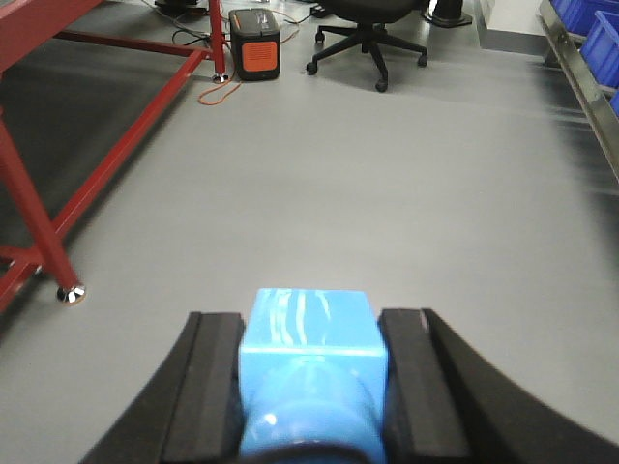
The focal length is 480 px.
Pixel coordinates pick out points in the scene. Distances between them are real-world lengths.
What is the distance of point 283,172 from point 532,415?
1.864 m

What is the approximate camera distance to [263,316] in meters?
0.111

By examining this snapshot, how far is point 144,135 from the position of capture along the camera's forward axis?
6.801 ft

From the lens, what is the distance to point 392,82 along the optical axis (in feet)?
8.272

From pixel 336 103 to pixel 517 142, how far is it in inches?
33.14

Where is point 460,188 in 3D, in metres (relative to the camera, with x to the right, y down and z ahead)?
(0.607, -0.109, 1.896)

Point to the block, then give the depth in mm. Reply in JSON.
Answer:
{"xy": [308, 324], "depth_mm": 107}

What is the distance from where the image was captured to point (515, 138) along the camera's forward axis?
2167 millimetres

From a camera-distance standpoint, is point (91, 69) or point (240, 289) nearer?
point (240, 289)

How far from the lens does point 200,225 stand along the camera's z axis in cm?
168.6

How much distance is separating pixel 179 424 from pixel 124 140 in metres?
1.875

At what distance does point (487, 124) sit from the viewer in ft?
7.381

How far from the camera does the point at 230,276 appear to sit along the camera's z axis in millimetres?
1519

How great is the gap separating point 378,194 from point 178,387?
179.1cm

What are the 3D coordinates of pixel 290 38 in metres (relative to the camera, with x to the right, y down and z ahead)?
(-0.089, -1.052, 2.874)

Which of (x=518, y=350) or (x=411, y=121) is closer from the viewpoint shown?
(x=518, y=350)

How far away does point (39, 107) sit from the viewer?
2169 mm

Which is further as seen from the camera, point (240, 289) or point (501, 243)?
point (501, 243)
